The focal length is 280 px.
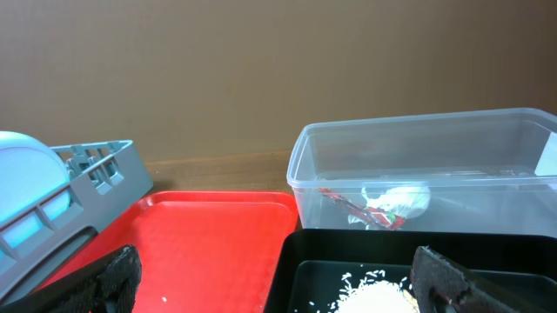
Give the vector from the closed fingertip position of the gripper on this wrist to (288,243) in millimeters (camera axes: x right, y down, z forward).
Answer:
(14, 64, 221)

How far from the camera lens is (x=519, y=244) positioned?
0.885 feet

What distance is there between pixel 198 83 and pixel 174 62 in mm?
66

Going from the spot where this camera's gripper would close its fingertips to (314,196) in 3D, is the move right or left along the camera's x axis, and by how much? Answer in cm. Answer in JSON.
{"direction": "right", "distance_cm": 4.2}

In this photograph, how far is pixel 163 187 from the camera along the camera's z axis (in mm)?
572

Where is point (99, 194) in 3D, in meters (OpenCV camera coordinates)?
(-0.288, 0.063, 0.457)

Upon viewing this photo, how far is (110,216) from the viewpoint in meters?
0.470

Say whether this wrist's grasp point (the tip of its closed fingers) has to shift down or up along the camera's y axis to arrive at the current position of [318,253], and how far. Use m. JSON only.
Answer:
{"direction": "down", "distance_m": 0.080}

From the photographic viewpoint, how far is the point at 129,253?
0.088 metres

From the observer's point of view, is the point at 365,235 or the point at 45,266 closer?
the point at 365,235

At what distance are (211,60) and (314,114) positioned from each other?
0.242 m

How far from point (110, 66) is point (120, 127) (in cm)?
14.5

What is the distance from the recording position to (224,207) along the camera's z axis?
466 millimetres

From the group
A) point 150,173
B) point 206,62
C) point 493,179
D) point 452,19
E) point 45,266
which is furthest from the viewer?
point 150,173

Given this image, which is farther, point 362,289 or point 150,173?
point 150,173

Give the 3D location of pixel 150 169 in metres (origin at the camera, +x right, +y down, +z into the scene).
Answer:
(-0.292, 0.033, 0.659)

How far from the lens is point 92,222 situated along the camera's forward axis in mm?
439

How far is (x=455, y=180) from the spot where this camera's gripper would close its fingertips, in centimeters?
23.7

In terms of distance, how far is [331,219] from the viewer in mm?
323

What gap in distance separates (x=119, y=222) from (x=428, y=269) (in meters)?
0.484

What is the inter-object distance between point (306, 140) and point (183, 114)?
0.349m

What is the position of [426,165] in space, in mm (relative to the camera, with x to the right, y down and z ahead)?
(236, 15, 439)

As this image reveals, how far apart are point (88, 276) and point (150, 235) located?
1.304 ft

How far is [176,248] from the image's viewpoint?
1.294 ft

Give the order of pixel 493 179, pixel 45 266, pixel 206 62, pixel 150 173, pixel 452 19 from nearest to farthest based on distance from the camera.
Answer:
pixel 493 179
pixel 45 266
pixel 452 19
pixel 206 62
pixel 150 173

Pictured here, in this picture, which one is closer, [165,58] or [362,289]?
[362,289]

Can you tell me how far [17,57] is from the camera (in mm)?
641
